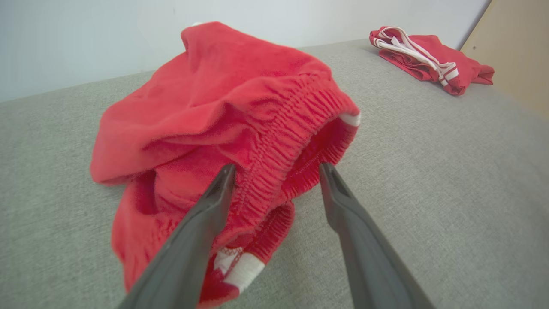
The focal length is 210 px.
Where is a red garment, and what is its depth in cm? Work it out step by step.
Location: (416, 53)
Edge pixels: (378, 30), (471, 82)
Apparent size = sqrt((471 - 378)**2 + (82 - 30)**2) = 107 px
True size ~ 17.6 cm
Depth = focal length * true size / apparent size = 210 * 17.6 / 107 = 34.5 cm
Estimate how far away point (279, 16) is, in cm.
49.1
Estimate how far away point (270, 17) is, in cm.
48.3
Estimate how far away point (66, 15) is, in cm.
31.3
